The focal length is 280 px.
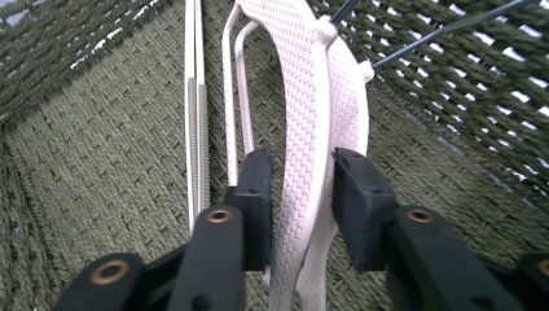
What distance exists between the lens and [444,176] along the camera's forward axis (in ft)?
0.552

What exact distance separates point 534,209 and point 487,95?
7.4cm

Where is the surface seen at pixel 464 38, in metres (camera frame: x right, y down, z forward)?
(0.082, -0.051, 0.120)

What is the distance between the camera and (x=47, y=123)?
24.8 cm

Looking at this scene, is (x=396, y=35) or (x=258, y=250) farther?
(x=396, y=35)

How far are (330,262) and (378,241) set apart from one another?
98 mm

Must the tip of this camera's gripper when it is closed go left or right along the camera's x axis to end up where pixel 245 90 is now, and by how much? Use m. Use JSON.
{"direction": "left", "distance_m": 0.031}

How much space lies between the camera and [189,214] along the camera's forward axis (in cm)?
18.7

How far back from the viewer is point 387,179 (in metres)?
0.175

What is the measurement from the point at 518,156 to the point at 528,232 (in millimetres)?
42

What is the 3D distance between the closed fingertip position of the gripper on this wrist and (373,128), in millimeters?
96

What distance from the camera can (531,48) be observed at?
106 mm

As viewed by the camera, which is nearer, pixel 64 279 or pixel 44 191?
pixel 64 279

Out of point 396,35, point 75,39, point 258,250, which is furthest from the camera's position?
point 75,39

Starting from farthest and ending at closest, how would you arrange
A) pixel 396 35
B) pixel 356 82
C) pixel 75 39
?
pixel 75 39
pixel 396 35
pixel 356 82

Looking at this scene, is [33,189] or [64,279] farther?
[33,189]

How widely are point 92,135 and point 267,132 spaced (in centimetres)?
15.0

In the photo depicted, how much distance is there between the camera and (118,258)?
0.061 m

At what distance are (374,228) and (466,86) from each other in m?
0.108

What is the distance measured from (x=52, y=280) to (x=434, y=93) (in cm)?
27.4

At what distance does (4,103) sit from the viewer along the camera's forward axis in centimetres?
24.1

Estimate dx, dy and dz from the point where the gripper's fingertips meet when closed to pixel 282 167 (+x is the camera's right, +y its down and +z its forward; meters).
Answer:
(-0.004, 0.001, 0.076)

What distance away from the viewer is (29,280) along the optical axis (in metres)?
0.175

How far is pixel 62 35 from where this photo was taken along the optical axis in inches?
9.30

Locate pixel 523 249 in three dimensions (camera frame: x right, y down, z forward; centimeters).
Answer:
(13.3, 5.0, 14.9)

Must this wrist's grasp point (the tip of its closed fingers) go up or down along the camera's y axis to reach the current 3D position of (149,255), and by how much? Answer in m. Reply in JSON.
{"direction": "down", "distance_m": 0.060}

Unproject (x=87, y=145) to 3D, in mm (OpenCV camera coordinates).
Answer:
(-155, -8, 231)
